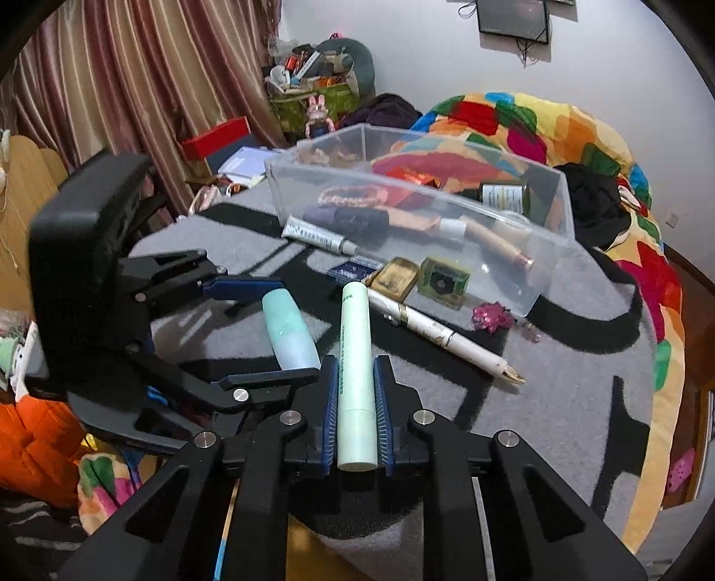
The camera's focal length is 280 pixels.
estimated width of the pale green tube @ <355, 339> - 1.4 cm
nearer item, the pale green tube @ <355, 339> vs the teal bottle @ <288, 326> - the pale green tube
